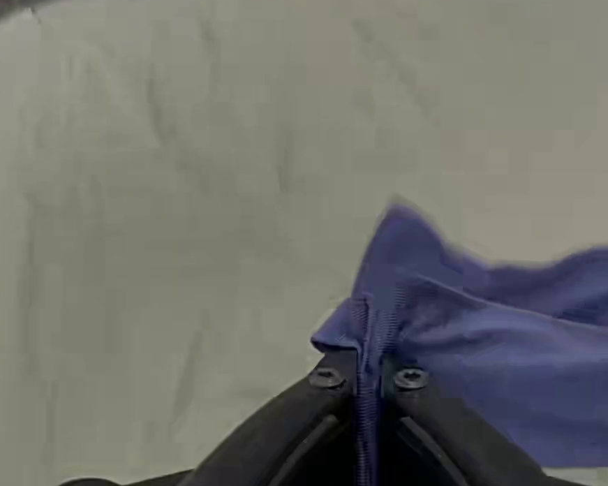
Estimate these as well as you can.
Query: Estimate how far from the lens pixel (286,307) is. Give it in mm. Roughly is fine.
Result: Roughly 229 millimetres from the viewpoint.
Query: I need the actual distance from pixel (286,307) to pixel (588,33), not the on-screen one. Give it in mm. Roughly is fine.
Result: Estimated: 493 millimetres.
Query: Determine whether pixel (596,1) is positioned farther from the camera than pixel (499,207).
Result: Yes.
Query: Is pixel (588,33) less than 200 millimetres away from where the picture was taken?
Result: No.
